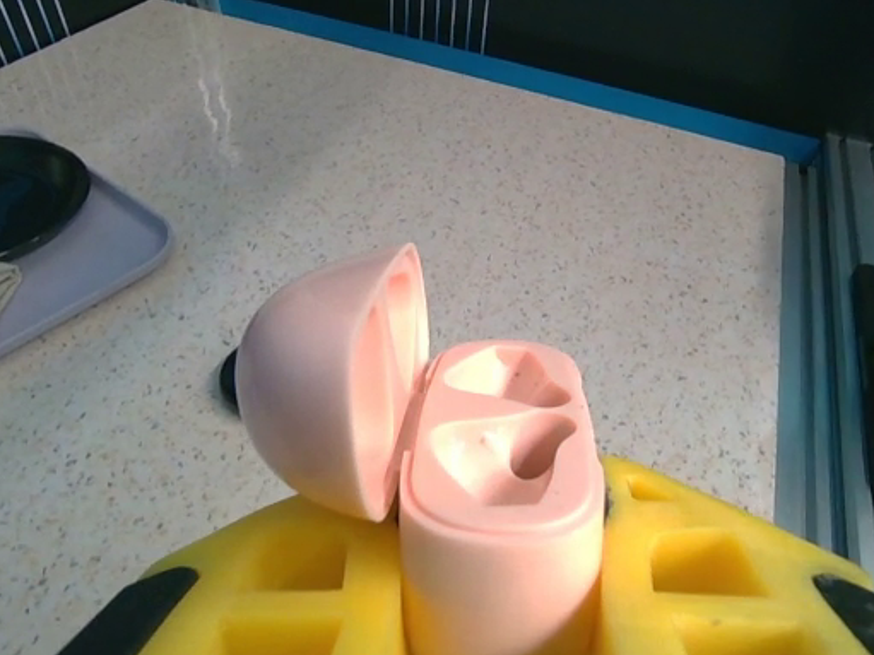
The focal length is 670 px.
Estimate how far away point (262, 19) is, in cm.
76.8
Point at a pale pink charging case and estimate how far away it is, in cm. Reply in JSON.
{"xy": [479, 436], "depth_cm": 7.2}
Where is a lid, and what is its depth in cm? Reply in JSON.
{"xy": [334, 349], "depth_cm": 5.9}
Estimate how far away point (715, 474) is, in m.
0.359
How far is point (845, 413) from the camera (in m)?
0.401
